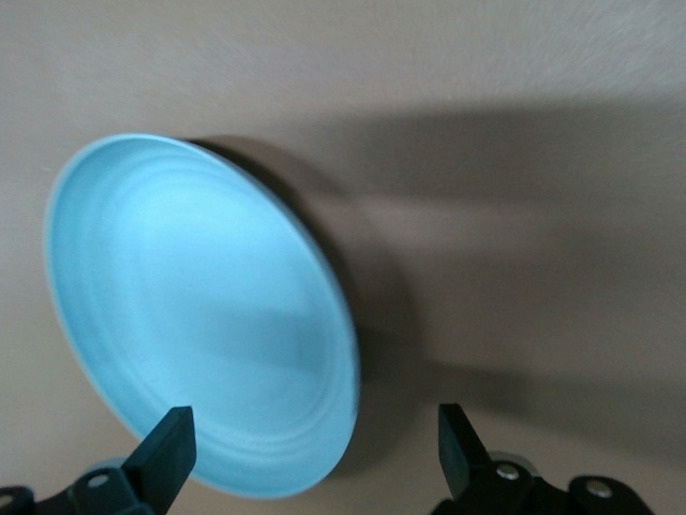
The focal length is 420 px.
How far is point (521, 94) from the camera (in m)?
0.13
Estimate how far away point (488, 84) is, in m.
0.14
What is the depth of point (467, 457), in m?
0.11
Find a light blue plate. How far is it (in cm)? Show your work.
Location: (196, 295)
Endpoints: (78, 155), (329, 470)
Size in the image = sqrt((329 - 78)^2 + (470 - 155)^2) = 403 px
Actual size: about 20.3 cm
Depth = focal length * actual size / size in the image = 420 * 20.3 / 403 = 21.2 cm
